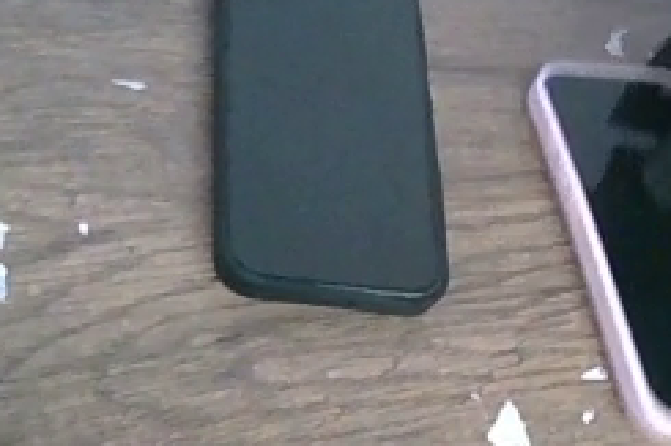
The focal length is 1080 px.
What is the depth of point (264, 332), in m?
0.33
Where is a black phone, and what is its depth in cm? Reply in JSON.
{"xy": [327, 157], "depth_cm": 35.3}
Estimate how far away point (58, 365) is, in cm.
30.0
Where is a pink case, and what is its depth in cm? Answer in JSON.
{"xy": [655, 417], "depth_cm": 35.5}
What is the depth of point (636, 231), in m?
0.39
